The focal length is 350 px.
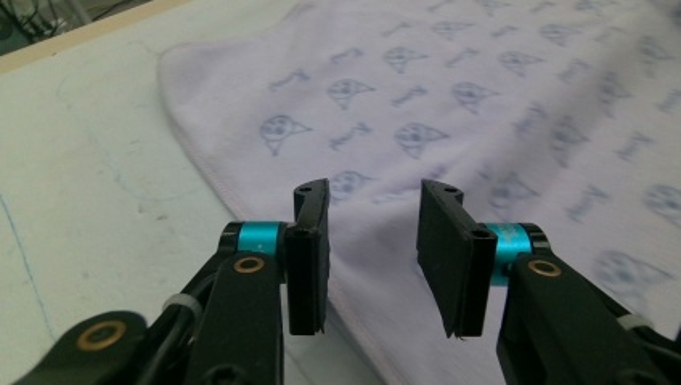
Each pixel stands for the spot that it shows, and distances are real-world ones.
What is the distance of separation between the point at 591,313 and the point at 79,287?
19.2cm

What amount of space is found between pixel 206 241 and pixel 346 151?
0.290 feet

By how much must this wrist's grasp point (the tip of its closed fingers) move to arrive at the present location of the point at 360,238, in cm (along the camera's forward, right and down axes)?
(5.2, 0.0, 1.4)

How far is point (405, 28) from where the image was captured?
27.4 cm

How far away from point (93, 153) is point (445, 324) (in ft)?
0.73

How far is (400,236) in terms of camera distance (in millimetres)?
165

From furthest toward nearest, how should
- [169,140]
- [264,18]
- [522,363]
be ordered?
[264,18] → [169,140] → [522,363]

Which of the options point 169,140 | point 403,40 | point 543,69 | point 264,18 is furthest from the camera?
point 264,18

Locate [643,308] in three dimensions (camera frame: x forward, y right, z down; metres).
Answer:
(0.142, 0.124, 0.048)

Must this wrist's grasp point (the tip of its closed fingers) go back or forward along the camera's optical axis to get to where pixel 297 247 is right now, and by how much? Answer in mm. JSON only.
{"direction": "back", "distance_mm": 38}

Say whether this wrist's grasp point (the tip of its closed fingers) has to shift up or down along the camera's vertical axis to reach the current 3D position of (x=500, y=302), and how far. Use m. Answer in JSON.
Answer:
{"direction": "down", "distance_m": 0.035}

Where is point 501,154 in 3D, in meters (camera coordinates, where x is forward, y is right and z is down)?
(0.193, 0.089, -0.021)

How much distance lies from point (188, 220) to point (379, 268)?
0.325 ft

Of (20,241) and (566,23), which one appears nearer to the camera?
(20,241)

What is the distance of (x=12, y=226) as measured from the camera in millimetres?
180

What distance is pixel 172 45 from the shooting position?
0.907 feet

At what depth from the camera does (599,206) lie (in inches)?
6.73

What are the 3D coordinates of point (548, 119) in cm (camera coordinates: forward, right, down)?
(20.7, 12.4, -4.4)

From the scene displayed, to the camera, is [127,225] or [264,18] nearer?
[127,225]

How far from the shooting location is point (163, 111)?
228 millimetres

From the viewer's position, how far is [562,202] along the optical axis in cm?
17.3

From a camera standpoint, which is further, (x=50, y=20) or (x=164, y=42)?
(x=50, y=20)

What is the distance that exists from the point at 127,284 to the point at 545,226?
19.6 centimetres

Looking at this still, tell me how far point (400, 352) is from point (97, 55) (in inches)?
12.16

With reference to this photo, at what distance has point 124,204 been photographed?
185mm

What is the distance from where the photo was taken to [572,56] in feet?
0.80

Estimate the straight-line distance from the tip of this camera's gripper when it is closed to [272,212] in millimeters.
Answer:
78
